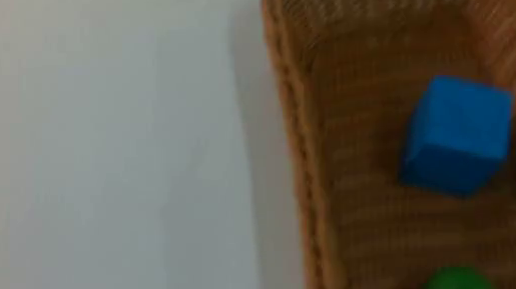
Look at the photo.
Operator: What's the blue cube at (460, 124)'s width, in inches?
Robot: About 2.5 in.
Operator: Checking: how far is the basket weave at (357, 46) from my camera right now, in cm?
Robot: About 46.8 cm.
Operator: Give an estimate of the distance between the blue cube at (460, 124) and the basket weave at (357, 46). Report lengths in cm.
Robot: approx 12.6 cm
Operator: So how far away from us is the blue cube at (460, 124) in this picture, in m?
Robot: 0.376 m or so.
